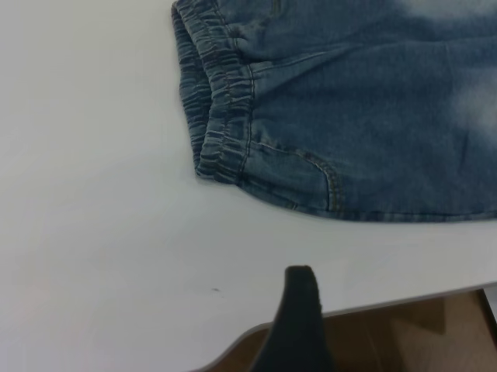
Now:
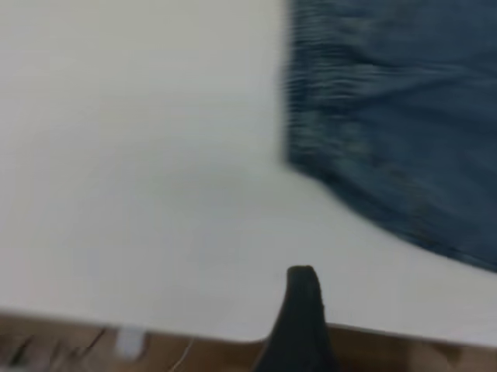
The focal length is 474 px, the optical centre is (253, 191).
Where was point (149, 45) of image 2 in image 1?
[40, 94]
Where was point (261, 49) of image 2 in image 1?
[153, 74]
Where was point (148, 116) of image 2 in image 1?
[53, 162]
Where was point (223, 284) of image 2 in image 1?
[164, 308]
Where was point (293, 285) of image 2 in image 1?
on the gripper
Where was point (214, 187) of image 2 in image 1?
[135, 214]
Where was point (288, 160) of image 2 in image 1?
[203, 171]
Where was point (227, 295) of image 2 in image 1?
[170, 318]
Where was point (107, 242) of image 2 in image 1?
[34, 297]
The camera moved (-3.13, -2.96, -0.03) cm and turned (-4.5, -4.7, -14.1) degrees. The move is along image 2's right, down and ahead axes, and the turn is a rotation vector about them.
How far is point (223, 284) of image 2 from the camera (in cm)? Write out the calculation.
Same point in image 1: (164, 308)
Lens distortion: small
With the camera's turn undone = (164, 308) rotated by (4.5, 4.7, 14.1) degrees = (184, 249)
Parallax in x = 184 − 223 = -39 px
Pixels from centre = 184 − 253 = -69 px
Depth = (focal length × move right − pixels from centre × move ahead) ÷ parallax = (474 × (-3.13) − (-69) × (-0.03)) ÷ (-39) = (-1483.62 − 2.07) ÷ (-39) = -1485.69 ÷ (-39) = 38.1 cm
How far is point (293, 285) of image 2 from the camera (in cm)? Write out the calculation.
Same point in image 1: it moves with the camera, so can't triangulate
Depth ≈ 11.3 cm
